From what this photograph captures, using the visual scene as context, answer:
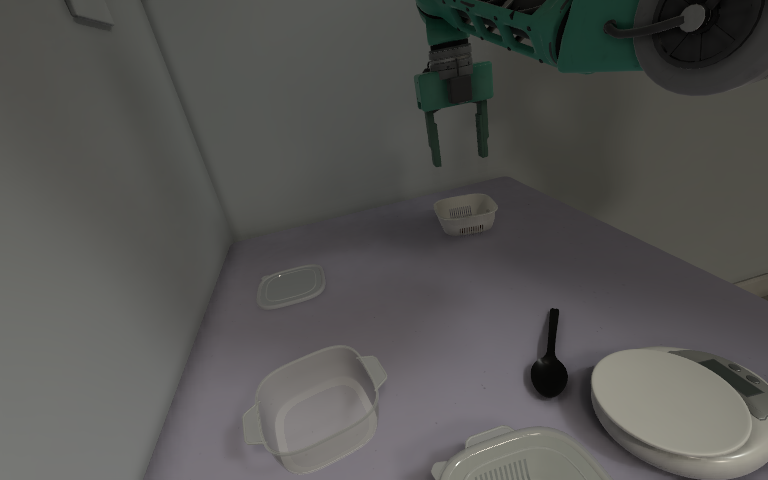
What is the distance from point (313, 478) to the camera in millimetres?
351

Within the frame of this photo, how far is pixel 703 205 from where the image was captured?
1.240 m

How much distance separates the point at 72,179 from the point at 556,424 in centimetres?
54.2

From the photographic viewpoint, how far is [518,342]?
18.02 inches

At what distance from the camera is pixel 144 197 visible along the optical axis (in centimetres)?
54.0

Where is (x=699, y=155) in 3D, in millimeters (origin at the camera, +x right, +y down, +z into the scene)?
(963, -258, 1157)

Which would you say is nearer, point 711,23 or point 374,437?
point 711,23

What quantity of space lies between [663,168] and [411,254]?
94.3 cm

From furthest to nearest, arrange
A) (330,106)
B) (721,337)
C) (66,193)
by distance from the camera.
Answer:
(330,106) → (721,337) → (66,193)

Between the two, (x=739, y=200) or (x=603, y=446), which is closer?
(x=603, y=446)

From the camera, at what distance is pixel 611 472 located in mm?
311

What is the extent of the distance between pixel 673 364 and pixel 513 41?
372 mm

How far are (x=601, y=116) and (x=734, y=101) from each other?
441 millimetres

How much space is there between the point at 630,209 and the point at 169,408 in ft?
4.242

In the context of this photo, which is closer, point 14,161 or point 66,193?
point 14,161

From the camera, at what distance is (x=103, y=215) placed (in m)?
0.432

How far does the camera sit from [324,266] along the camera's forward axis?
721 millimetres

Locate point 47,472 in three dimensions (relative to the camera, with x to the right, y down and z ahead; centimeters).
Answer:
(-24.9, 17.2, 28.1)

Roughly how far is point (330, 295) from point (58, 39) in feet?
1.539

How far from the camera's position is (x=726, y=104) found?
1.105m

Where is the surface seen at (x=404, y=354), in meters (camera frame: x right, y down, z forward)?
(0.026, 0.143, 0.474)

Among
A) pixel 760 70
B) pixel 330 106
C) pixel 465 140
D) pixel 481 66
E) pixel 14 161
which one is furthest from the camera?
pixel 465 140

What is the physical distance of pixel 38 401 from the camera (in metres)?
0.288
